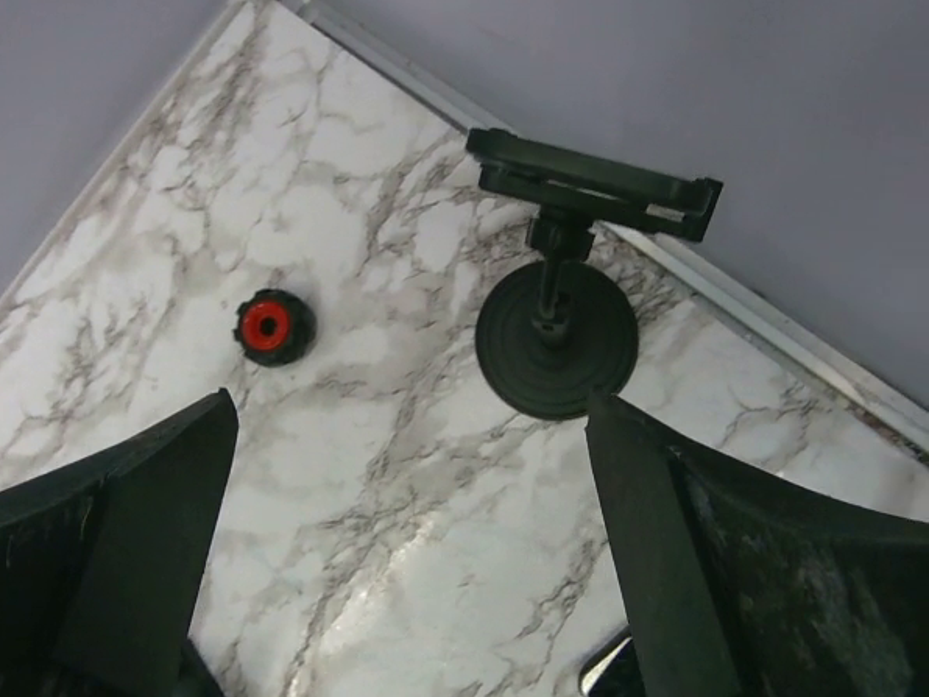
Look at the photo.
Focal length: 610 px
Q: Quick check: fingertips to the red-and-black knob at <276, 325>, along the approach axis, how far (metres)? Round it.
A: Something like 0.22 metres.
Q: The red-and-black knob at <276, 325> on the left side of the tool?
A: yes
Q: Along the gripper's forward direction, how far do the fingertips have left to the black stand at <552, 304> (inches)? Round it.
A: 4 inches along the approach axis.
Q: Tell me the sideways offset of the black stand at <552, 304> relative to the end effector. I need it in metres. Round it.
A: Maybe 0.06 metres to the right.
